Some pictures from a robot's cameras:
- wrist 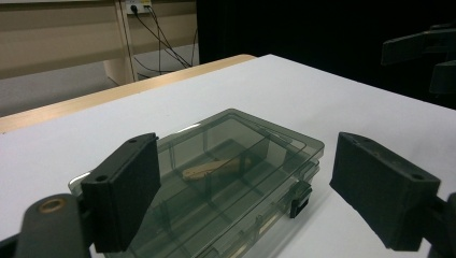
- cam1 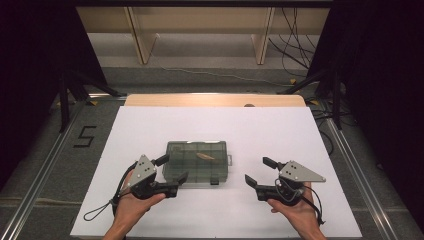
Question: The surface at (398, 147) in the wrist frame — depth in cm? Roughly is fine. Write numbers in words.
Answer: thirty-four centimetres

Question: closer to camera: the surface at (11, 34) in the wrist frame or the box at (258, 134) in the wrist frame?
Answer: the box at (258, 134) in the wrist frame

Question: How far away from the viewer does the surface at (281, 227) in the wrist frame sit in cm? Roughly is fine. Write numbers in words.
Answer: twenty-two centimetres

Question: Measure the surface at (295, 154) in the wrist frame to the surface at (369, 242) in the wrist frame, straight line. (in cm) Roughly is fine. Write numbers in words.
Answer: eleven centimetres

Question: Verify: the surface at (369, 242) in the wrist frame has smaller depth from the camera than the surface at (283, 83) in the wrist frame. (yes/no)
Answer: yes

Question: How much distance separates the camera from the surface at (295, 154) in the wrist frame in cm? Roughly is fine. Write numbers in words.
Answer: twenty-six centimetres

